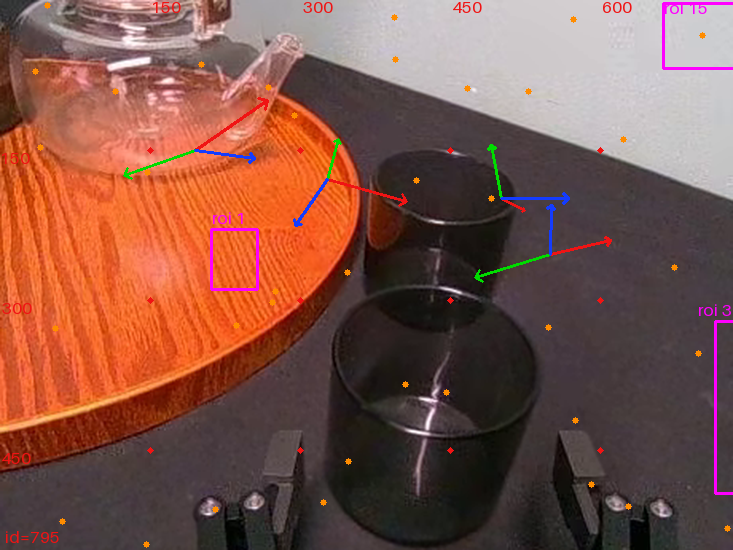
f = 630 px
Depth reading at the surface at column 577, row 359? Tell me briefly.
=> 278 mm, roughly.
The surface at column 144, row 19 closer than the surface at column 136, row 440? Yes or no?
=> no
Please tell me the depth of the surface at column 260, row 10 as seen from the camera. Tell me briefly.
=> Approximately 580 mm.
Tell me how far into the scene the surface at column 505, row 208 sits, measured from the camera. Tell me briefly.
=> 280 mm or so.
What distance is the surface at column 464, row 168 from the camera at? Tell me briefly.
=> Roughly 300 mm.
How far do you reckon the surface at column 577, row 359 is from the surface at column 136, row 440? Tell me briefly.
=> My estimate is 185 mm.
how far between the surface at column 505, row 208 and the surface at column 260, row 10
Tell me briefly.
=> Straight line: 403 mm.
